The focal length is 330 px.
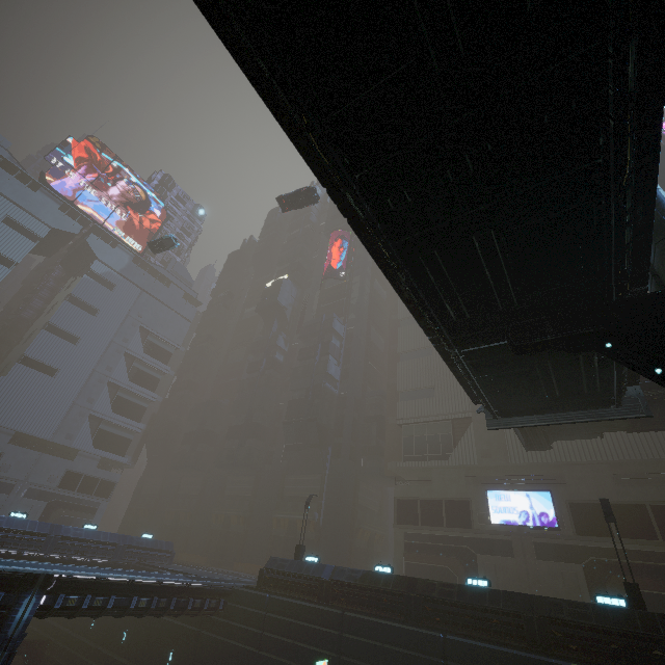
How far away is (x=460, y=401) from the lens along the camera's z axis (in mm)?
38406

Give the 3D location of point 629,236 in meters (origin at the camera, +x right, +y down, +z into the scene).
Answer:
(6.49, -2.10, 7.28)

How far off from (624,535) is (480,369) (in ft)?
87.0

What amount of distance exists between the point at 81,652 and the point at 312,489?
24969mm

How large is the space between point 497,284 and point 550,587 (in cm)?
3068

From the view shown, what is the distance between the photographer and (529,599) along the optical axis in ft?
54.1

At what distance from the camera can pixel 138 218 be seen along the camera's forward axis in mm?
69375

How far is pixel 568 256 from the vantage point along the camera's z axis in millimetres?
7363

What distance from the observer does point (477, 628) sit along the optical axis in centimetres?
1662

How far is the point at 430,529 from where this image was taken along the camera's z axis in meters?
32.9

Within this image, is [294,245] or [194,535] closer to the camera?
[194,535]

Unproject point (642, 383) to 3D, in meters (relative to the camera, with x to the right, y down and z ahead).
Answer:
(16.63, 2.76, 17.83)

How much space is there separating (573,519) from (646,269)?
1128 inches

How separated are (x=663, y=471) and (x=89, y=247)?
8342cm

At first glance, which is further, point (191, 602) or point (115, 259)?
point (115, 259)

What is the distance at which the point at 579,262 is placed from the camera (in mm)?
7465

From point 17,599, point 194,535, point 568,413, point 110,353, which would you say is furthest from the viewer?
point 110,353

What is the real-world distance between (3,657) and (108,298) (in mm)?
56680

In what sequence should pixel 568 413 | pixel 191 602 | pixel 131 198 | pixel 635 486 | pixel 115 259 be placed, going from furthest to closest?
pixel 131 198
pixel 115 259
pixel 635 486
pixel 191 602
pixel 568 413

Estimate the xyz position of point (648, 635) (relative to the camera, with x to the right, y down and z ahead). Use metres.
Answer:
(12.93, 12.38, 13.59)

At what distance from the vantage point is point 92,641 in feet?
98.1

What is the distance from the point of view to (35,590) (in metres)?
16.2

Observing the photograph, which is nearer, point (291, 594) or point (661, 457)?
point (291, 594)
